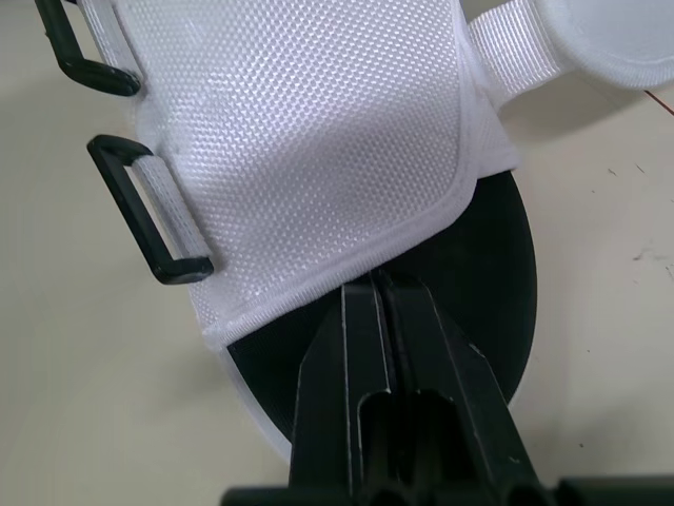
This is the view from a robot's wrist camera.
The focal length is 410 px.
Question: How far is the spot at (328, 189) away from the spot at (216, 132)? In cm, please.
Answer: 2.9

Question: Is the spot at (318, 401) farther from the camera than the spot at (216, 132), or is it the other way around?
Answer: spot at (216, 132)

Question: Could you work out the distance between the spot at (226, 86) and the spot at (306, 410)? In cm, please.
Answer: 7.3

